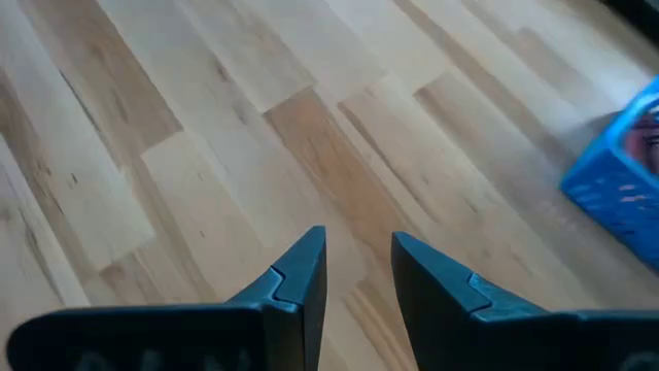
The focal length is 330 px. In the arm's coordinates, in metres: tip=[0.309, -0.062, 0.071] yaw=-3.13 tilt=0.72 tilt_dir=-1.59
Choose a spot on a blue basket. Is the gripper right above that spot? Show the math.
Blue basket: pixel (610, 184)
Going straight down, the gripper lands at: (351, 269)
Error right in the image ≈ 0.134 m
Error up in the image ≈ 0.040 m
Image right, in the arm's axes = (cos(yaw), sin(yaw)) = (cos(-3.13), sin(-3.13)) = (-1.000, -0.012)
Image up, in the arm's axes = (-sin(yaw), cos(yaw)) = (0.012, -1.000)
Move = error right × image right + error up × image up = 0.134 × (-1.000, -0.012) + 0.040 × (0.012, -1.000) = (-0.134, -0.042) m
New position = tip + move = (0.309, -0.062) + (-0.134, -0.042) = (0.175, -0.104) m
Distance to move = √((-0.134)² + (-0.042)²) = 0.140 m
Lined up (within 0.02 m)? 0.140 ≥ 0.02, so no
